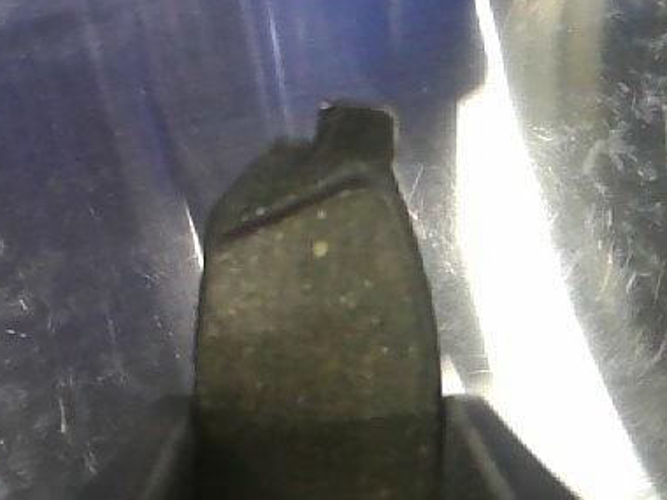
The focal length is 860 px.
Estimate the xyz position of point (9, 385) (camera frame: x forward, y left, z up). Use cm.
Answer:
(28.4, 10.6, -4.4)

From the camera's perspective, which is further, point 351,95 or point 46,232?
point 351,95

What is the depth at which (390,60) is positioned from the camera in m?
0.386

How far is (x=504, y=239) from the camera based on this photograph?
0.339 m

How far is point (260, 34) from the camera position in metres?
0.386

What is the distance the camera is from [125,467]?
100mm

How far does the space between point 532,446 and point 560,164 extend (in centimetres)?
13.2

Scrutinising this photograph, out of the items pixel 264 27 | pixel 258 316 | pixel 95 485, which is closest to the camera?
pixel 95 485

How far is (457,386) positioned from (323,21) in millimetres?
187

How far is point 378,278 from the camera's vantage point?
11.3 cm

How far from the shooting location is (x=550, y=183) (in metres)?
0.360

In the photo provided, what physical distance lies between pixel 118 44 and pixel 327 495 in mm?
297

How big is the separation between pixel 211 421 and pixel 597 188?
27.8 centimetres

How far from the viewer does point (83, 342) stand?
29.6 cm

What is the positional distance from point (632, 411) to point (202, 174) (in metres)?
0.180

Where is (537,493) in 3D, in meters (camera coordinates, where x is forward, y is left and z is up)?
(0.092, -0.021, -0.026)

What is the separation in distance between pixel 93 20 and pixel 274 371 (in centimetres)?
30.4

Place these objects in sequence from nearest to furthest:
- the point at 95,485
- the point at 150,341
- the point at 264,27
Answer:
the point at 95,485 < the point at 150,341 < the point at 264,27

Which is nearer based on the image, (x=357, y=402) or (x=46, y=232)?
(x=357, y=402)

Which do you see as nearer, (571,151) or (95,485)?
(95,485)

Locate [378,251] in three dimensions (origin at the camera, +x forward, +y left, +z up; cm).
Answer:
(11.3, -0.6, 0.0)

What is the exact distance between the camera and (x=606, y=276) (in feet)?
1.100

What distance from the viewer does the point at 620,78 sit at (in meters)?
0.404
